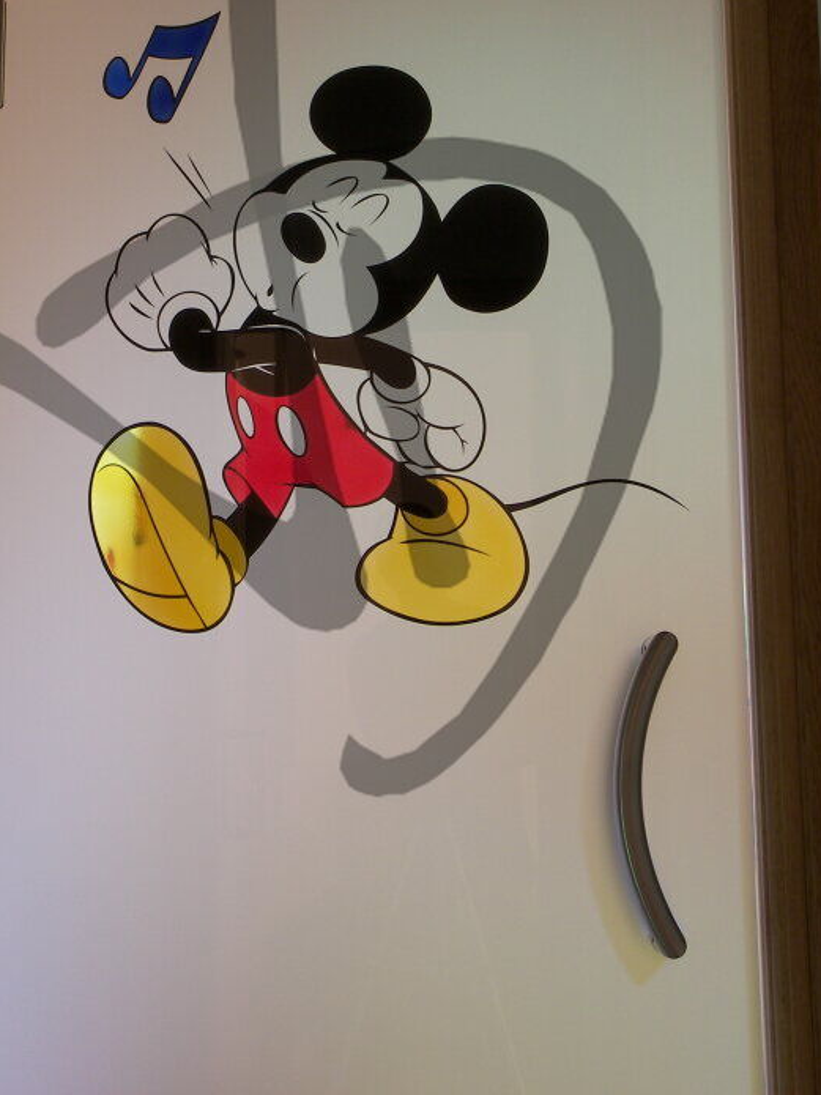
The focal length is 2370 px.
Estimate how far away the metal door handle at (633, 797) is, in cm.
182.4
